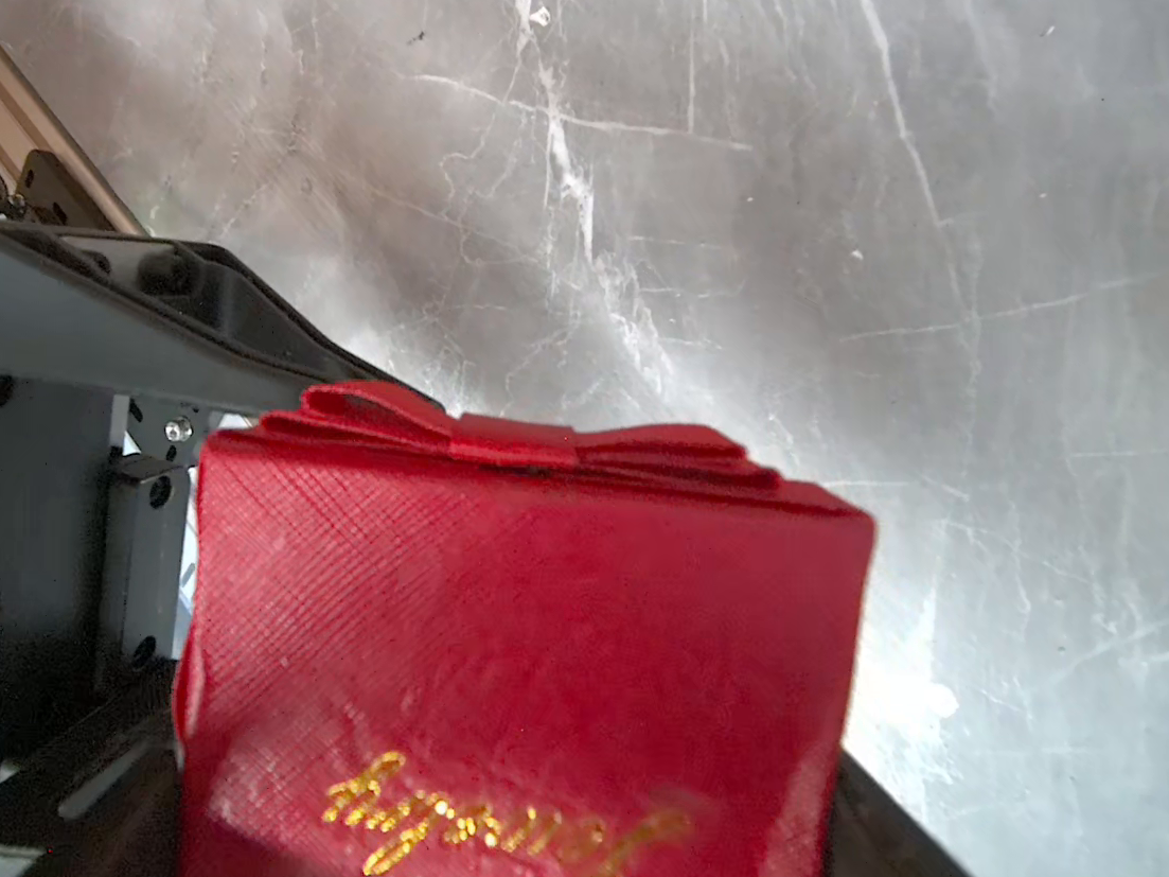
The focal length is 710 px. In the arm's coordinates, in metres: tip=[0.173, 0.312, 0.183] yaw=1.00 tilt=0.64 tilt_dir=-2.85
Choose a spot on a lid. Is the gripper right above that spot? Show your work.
Lid: pixel (510, 636)
Where the gripper would land: (495, 784)
Error right in the picture ≈ 0.005 m
Error up in the picture ≈ 0.021 m
Picture right, in the arm's axes = (cos(yaw), sin(yaw)) = (cos(1.00), sin(1.00)) = (0.540, 0.841)
Picture up, in the arm's axes = (-sin(yaw), cos(yaw)) = (-0.841, 0.540)
Move = error right · picture right + error up · picture up = 0.005 · (0.540, 0.841) + 0.021 · (-0.841, 0.540) = (-0.015, 0.016) m
Goal = tip + move = (0.173, 0.312) + (-0.015, 0.016) = (0.158, 0.328) m
Length of the move = √((-0.015)² + 0.016²) = 0.022 m
Lined up (within 0.02 m)? 0.022 ≥ 0.02, so no
